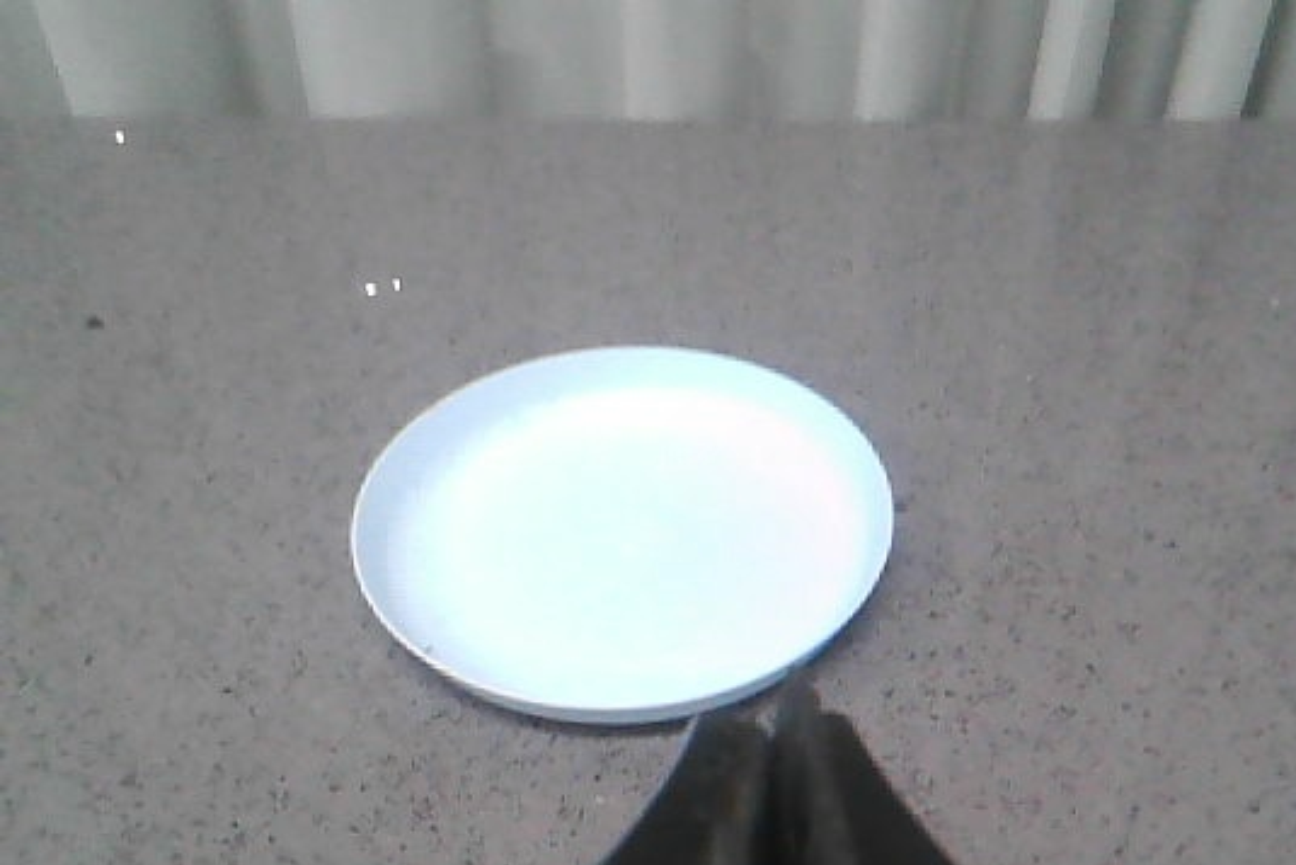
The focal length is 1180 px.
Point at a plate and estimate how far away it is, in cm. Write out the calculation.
Pixel: (616, 534)
Edges: (352, 535), (890, 535)
Apparent size = 890 - 352 = 538 px
Actual size ≈ 18.0 cm
Depth = focal length · actual size / apparent size = 1180 · 18.0 / 538 = 39.5 cm
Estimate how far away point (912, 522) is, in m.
0.436
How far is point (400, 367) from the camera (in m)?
0.496
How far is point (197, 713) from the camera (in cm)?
36.3
